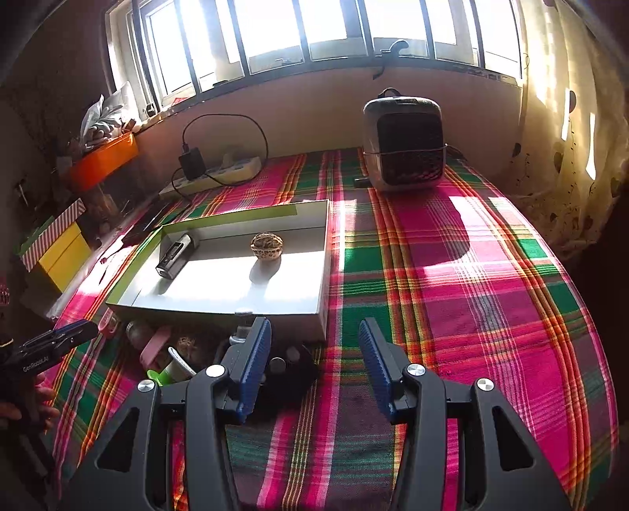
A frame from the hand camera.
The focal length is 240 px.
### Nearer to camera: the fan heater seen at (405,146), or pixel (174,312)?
That's pixel (174,312).

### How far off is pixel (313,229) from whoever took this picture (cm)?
I'd say 27.7 centimetres.

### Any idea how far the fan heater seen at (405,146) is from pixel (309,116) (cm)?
My estimate is 30.3 centimetres.

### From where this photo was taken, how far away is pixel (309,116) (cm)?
47.3 centimetres or so.

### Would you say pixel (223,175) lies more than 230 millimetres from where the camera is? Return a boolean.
True

